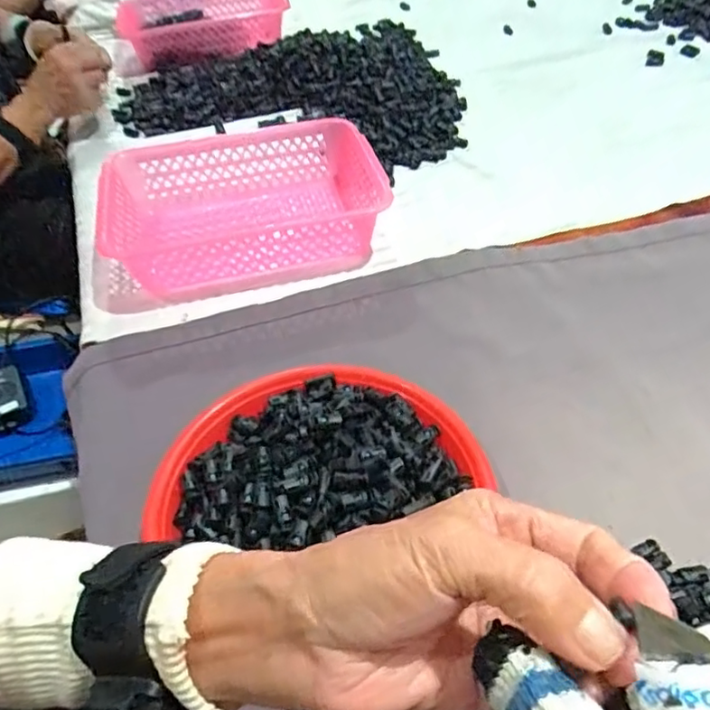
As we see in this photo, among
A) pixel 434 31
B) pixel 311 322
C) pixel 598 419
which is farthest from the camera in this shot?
pixel 434 31

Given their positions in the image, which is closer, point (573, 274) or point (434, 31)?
point (573, 274)

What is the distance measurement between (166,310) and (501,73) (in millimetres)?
764

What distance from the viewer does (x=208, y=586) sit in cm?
22.0

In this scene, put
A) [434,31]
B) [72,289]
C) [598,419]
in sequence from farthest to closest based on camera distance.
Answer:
1. [434,31]
2. [72,289]
3. [598,419]

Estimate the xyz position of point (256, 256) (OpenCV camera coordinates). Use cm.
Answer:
(-10.8, -10.7, 65.3)

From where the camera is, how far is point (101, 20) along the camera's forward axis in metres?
1.196

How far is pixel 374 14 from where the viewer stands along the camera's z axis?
1.264 meters

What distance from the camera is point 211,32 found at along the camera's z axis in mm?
1095

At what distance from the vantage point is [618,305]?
637mm

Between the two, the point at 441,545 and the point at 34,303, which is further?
the point at 34,303

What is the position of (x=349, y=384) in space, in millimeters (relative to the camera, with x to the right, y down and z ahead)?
(-5, 26, 533)

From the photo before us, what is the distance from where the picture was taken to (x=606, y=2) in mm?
1200

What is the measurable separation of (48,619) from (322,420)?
267 millimetres

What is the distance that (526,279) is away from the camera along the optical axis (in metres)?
0.659

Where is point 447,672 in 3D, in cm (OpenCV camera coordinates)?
(3.1, 10.5, 19.9)

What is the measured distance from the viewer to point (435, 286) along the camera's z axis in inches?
25.57

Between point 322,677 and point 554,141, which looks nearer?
point 322,677

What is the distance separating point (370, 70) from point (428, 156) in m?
0.211

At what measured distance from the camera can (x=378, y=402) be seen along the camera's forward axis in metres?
0.510

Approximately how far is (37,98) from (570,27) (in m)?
0.977

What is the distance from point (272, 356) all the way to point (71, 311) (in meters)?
0.615

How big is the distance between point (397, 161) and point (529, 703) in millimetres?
763
